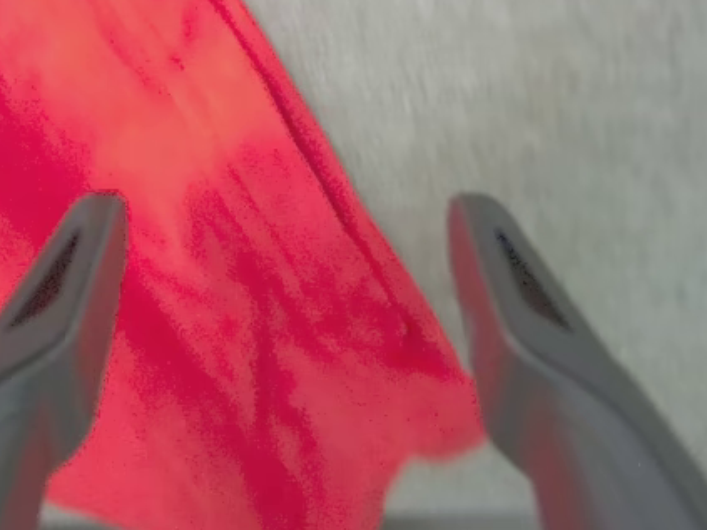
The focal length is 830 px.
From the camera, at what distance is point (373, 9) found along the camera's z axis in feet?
0.521

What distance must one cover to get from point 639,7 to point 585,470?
0.113 meters

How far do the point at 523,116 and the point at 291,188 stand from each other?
0.158ft

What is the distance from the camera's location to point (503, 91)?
16.0 centimetres

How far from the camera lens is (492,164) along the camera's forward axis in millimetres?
162

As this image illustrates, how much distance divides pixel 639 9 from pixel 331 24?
0.196ft

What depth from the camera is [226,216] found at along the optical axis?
16.5 cm

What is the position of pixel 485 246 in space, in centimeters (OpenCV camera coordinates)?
(1.5, -0.3, 9.6)

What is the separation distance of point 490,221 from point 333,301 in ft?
0.242

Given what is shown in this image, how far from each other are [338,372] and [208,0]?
8.1cm

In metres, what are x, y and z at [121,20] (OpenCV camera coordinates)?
(-0.050, -0.052, 0.165)

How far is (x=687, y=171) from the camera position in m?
0.161

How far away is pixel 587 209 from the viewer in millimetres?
162

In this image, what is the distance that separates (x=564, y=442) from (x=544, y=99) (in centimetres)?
9.8

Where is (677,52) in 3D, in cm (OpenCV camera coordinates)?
(6.2, -4.2, 15.9)

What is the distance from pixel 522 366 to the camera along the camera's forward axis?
85 mm

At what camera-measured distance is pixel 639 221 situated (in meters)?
0.162

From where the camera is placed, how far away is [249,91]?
0.525 ft
